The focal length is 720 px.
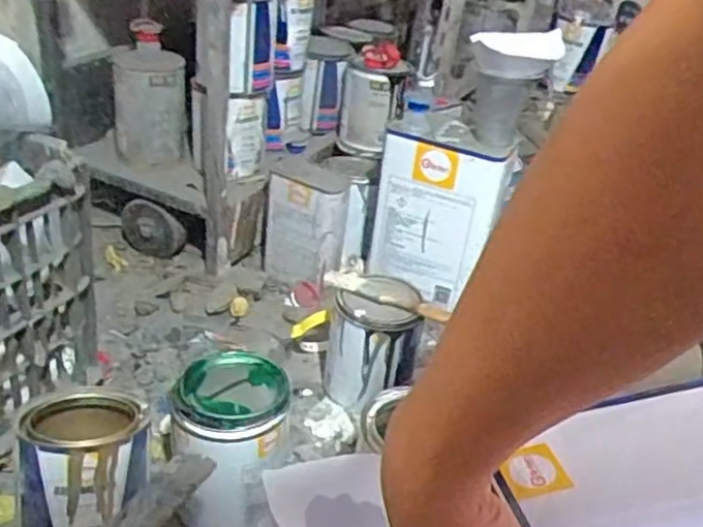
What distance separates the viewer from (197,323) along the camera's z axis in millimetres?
970

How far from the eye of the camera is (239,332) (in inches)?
37.69

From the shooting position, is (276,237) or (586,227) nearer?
(586,227)

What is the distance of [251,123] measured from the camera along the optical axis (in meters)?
1.040

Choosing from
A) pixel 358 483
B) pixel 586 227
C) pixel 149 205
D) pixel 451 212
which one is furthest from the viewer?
pixel 149 205

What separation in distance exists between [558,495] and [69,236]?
1.678ft

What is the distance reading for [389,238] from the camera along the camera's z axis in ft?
3.351

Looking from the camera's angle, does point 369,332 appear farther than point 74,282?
Yes

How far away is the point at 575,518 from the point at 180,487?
28.2 centimetres

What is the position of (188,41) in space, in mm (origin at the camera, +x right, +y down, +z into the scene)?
(-278, -378, 1238)

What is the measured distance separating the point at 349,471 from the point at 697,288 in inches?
15.68

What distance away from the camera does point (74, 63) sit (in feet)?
3.382

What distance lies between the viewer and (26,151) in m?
0.705

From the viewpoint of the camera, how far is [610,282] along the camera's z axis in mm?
241

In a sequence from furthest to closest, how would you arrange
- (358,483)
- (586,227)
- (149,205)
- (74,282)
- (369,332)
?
(149,205) > (369,332) > (74,282) > (358,483) > (586,227)

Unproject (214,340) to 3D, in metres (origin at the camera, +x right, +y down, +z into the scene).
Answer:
(-0.175, 0.099, 0.926)

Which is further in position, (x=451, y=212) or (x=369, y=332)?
(x=451, y=212)

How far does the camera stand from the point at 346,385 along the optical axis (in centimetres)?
84.9

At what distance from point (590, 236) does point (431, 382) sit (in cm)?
9.5

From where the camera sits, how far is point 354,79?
1.132 meters

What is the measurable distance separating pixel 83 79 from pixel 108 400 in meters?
0.571

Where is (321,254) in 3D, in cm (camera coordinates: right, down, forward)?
(-4.3, -1.2, 101.3)

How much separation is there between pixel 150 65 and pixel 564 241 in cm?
87.4
